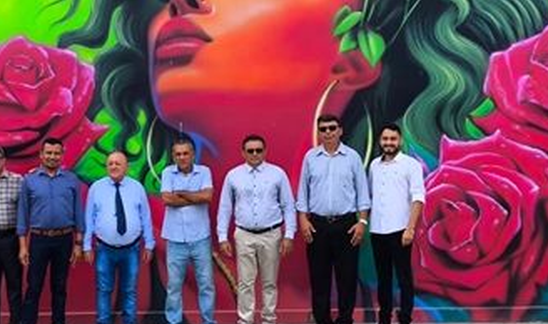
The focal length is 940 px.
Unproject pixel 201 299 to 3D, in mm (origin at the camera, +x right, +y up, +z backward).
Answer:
(-633, -1195, -8222)

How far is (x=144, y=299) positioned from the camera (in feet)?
28.4

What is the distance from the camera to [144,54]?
856 centimetres

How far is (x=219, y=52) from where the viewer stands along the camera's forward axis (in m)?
8.61

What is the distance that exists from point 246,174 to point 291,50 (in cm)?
130

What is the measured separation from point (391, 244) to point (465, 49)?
78.1 inches

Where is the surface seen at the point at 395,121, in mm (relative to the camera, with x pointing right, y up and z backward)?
(1106, 377, -8688)

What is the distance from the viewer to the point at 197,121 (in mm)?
8606

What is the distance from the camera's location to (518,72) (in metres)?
8.72

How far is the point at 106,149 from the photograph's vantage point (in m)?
8.56

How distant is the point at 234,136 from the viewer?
8.63 m

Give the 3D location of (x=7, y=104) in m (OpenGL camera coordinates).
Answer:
(-2.44, 0.53, -8.49)

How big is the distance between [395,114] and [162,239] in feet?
7.92

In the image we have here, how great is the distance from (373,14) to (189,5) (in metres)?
1.70

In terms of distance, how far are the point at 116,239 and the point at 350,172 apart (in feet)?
6.80

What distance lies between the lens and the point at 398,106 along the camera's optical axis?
8.68 m

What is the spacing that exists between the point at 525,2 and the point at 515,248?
224cm

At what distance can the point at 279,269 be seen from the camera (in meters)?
8.68
